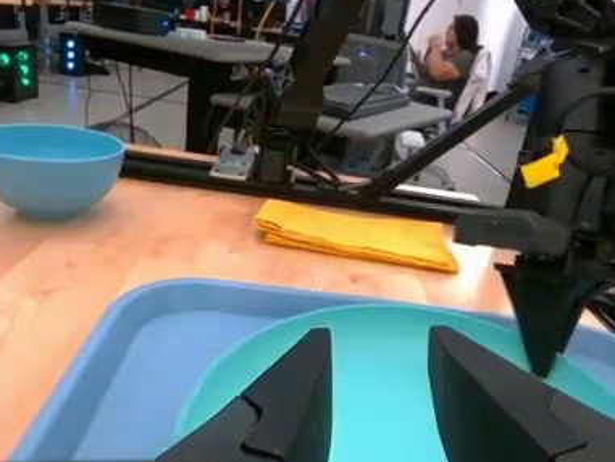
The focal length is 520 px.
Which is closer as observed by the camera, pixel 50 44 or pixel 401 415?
pixel 401 415

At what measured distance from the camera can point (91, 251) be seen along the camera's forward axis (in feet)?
1.673

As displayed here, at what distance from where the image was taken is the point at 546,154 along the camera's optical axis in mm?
331

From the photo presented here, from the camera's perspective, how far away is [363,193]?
29.41 inches

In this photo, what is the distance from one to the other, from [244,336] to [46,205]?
266mm

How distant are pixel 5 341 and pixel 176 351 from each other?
11.6 cm

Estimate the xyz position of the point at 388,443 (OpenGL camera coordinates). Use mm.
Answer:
(50, -130, -313)

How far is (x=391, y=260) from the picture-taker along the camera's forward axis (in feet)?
1.933

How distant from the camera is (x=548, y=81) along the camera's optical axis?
340 mm

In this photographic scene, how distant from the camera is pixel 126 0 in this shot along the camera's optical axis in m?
1.221

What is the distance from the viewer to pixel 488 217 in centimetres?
29.4

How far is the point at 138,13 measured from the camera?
3.986 ft

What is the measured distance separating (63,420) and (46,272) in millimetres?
214

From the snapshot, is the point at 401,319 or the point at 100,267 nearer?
the point at 401,319

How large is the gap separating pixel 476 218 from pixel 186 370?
0.219 meters

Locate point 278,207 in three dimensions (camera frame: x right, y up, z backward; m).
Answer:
(-0.036, 0.029, -0.664)

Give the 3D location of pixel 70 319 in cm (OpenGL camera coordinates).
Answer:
(-18.1, -6.8, -40.3)

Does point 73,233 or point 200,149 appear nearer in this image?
point 73,233

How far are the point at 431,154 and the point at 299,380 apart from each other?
2.250 feet

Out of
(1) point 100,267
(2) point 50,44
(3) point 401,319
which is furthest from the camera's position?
(2) point 50,44

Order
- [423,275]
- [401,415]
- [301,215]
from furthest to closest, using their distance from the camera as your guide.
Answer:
[301,215]
[423,275]
[401,415]

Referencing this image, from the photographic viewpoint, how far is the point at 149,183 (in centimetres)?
71.6

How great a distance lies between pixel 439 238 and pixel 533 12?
0.350 meters
